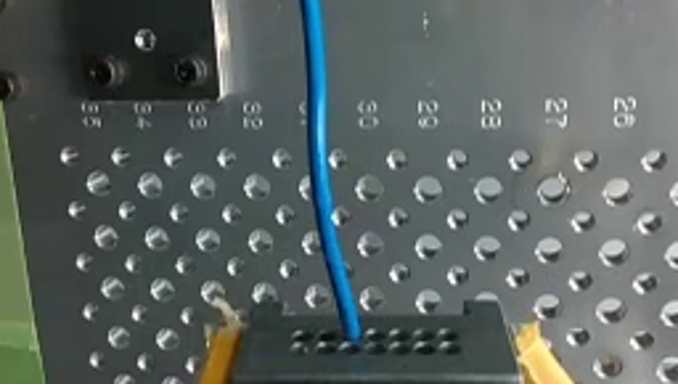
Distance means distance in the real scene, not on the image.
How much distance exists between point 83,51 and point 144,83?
2.5 centimetres

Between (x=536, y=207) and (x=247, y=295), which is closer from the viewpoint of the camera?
(x=536, y=207)

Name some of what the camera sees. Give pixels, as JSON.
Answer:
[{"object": "blue cable", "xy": [319, 101]}]

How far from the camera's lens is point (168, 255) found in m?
0.293

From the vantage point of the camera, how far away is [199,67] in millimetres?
264

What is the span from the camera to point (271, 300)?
0.941ft

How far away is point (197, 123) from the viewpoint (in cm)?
27.8

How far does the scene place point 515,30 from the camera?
0.247 meters

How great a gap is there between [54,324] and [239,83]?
12.4 cm

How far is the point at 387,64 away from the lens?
258mm

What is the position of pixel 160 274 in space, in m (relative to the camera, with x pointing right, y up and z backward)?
(-0.066, -0.030, -0.295)

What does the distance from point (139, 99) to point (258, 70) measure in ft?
0.139

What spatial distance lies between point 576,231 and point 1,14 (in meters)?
0.209

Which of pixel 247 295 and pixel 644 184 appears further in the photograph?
pixel 247 295

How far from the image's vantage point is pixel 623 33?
23.9 cm

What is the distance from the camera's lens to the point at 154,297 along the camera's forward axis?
298mm

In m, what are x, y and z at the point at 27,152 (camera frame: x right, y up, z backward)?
(-0.113, 0.014, -0.296)

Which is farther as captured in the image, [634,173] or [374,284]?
[374,284]
